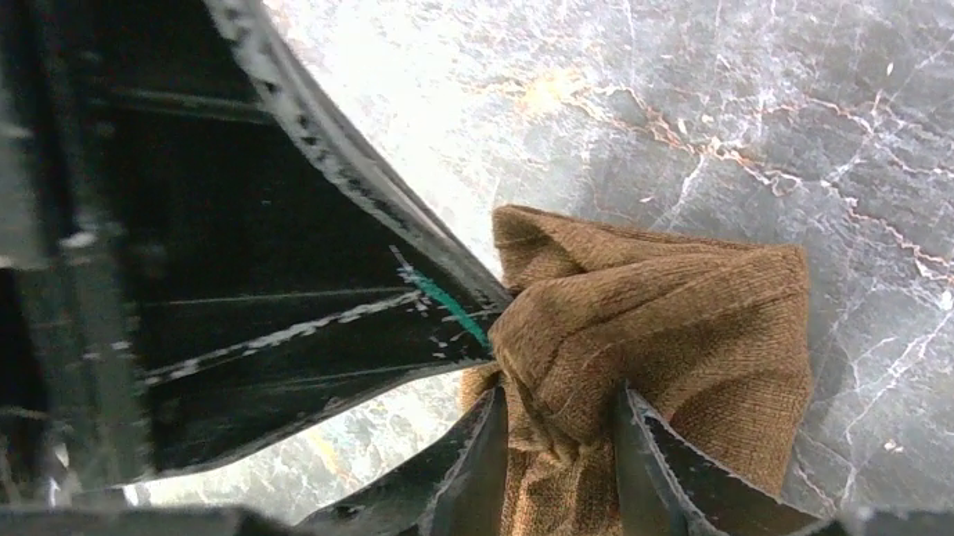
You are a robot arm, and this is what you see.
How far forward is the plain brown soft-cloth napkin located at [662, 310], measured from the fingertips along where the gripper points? About 0.7 centimetres.
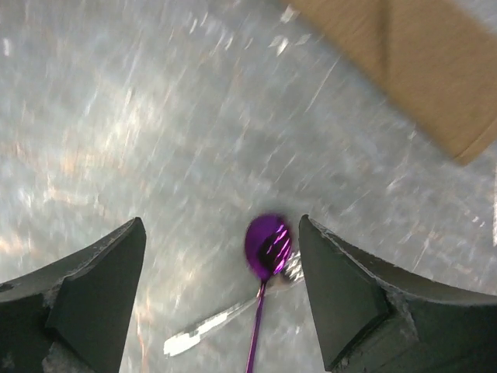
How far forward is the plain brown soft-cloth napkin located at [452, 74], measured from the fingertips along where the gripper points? About 13.2 centimetres.
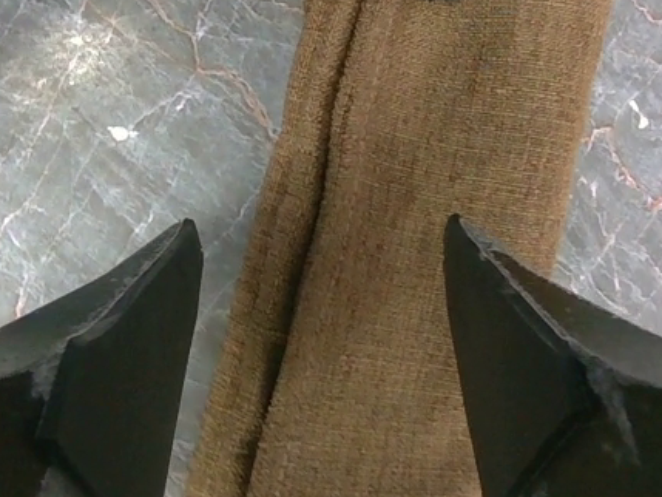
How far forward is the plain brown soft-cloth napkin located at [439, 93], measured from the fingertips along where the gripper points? About 4.4 centimetres.
